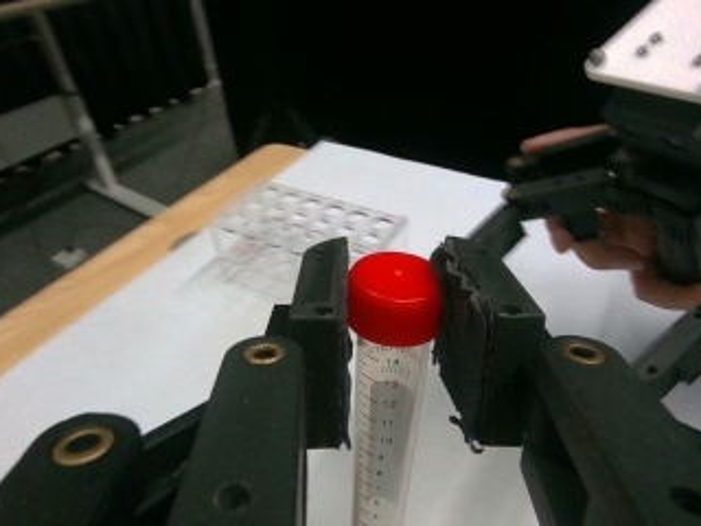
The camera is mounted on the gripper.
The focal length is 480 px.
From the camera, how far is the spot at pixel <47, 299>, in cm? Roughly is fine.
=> Along the camera's viewing axis, the spot at pixel <47, 299> is 48 cm out.
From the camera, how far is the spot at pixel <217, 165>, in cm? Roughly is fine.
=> Along the camera's viewing axis, the spot at pixel <217, 165> is 193 cm out.
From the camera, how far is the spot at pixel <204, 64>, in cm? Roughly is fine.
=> Along the camera's viewing axis, the spot at pixel <204, 64> is 249 cm out.
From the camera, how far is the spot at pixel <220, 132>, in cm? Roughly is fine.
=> Along the camera's viewing axis, the spot at pixel <220, 132> is 216 cm out.
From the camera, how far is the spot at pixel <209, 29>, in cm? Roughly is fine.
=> Along the camera's viewing axis, the spot at pixel <209, 29> is 137 cm out.
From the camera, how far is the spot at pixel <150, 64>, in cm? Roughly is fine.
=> Along the camera's viewing axis, the spot at pixel <150, 64> is 222 cm out.
